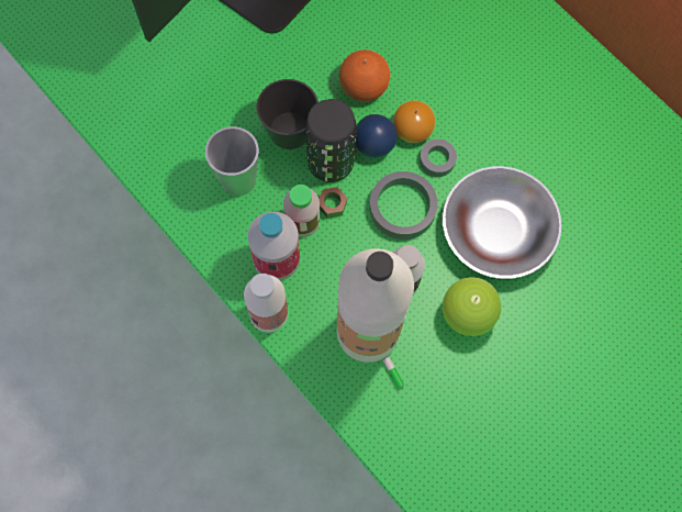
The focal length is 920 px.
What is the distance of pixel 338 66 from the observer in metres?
1.42

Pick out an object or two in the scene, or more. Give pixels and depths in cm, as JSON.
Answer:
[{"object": "ball", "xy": [376, 135], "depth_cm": 131.7}, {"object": "bottle", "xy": [302, 209], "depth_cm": 125.1}, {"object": "nut", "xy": [336, 195], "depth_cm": 133.9}, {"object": "bowl", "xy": [502, 222], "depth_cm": 133.9}]

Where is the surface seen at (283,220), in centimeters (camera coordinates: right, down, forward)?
(-7.5, -4.7, 121.3)

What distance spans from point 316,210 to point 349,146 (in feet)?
0.33

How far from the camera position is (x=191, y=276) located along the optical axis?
1.96 metres

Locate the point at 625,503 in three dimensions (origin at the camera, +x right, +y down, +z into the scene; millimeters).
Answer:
(379, 330, 1221)

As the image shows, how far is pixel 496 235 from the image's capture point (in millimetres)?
1333

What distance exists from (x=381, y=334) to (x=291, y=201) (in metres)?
0.24

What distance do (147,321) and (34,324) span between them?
0.23m

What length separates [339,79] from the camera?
1368mm

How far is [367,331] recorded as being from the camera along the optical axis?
1.10 m

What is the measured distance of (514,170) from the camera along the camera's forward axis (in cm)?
132.8

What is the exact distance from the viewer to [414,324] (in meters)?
1.29

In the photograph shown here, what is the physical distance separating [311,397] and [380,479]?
0.473 ft

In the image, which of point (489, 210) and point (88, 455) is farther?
point (88, 455)

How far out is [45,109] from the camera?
2.07m

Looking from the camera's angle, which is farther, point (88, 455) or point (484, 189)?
point (88, 455)
